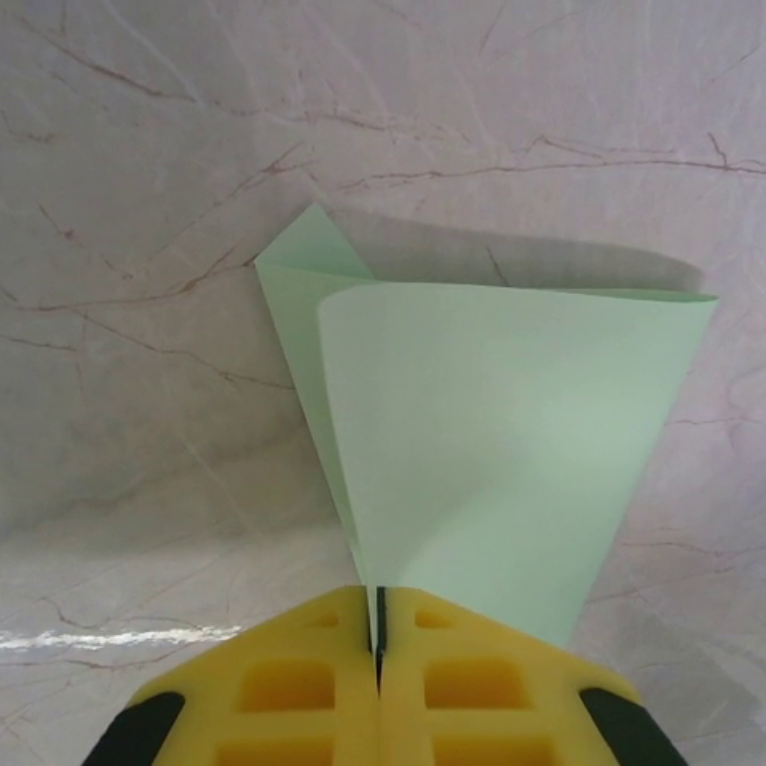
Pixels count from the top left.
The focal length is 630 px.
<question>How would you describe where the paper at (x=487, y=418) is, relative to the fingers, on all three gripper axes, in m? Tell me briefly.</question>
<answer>Shift 0.02 metres right, 0.02 metres up and 0.03 metres forward.</answer>
